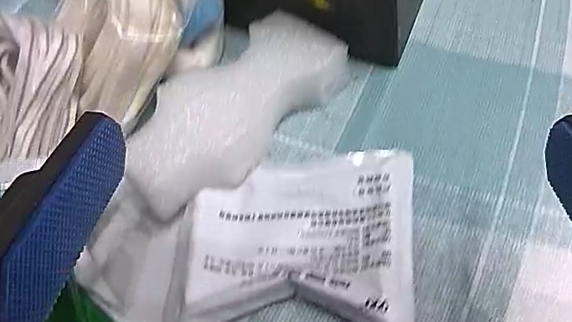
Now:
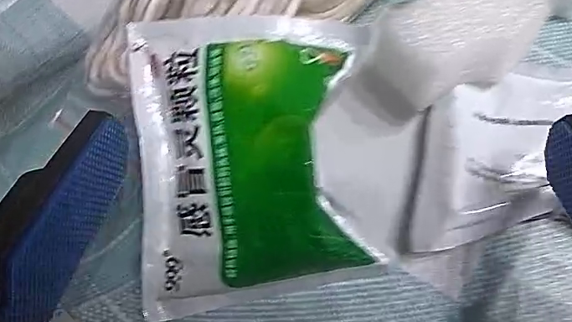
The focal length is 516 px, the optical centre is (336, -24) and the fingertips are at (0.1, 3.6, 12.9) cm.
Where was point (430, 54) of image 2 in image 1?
[150, 178]
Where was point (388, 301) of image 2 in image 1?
out of view
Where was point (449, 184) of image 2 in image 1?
[186, 281]
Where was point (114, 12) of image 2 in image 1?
out of view
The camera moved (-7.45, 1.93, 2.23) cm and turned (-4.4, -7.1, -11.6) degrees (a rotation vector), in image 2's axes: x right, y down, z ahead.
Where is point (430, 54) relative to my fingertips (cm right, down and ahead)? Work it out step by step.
Same point in image 1: (150, 178)
Lens distortion: too large to triangulate
Estimated depth ≈ 13.1 cm
Right of the camera = (x - centre x) × depth / focal length = (430 - 336) × 13.1 / 516 = 2.4 cm
Down from the camera = (y - centre y) × depth / focal length = (54 - (-24)) × 13.1 / 516 = 2.0 cm
From the fingertips = (right, down, depth) - fingertips = (2.4, 2.0, 13.1) - (0.1, 3.6, 12.9) = (2.3, -1.6, 0.2) cm
Between the fingers? maybe
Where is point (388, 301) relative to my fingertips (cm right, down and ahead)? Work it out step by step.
Same point in image 1: out of view, so can't triangulate
Estimated depth ≈ 11.5 cm
Right of the camera ≈ 1.4 cm
Down from the camera ≈ 8.5 cm
From the fingertips = (right, down, depth) - fingertips = (1.4, 8.5, 11.5) - (0.1, 3.6, 12.9) = (1.3, 4.9, -1.4) cm
Between the fingers? no
